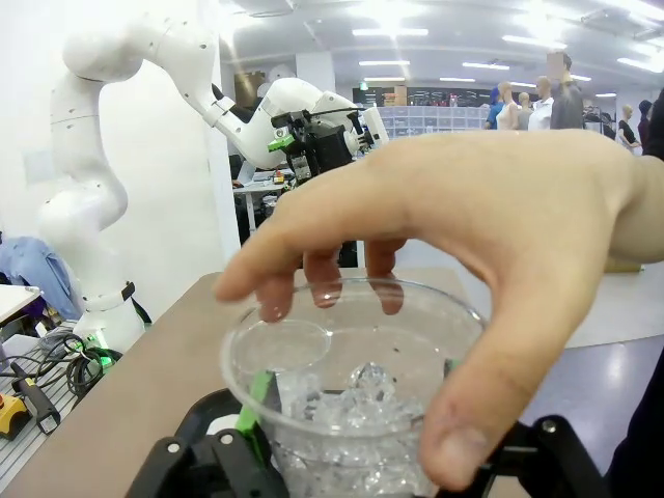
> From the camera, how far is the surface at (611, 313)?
205.9 centimetres
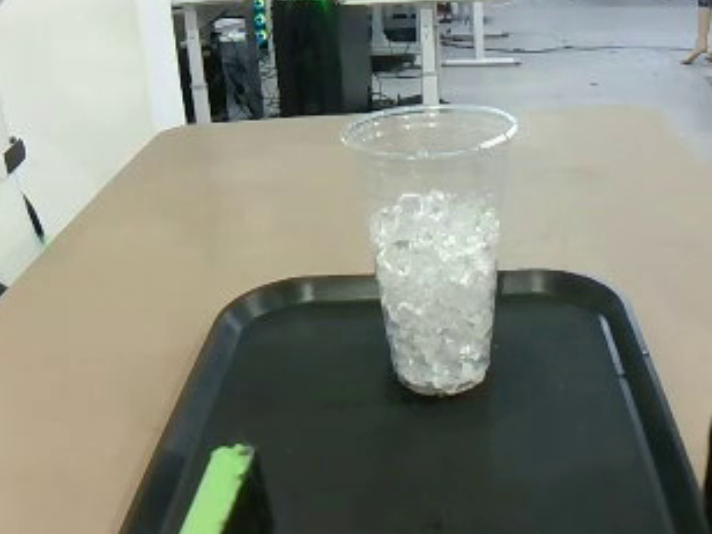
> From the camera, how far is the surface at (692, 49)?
455.1 centimetres
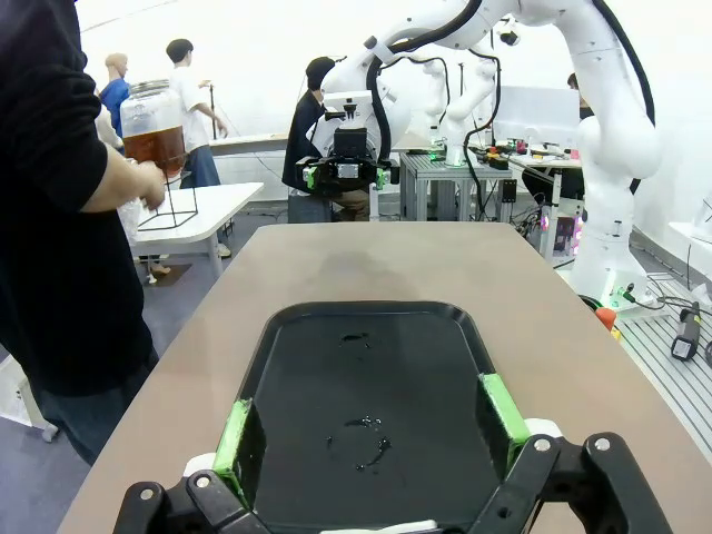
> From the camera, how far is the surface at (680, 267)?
247.7 centimetres
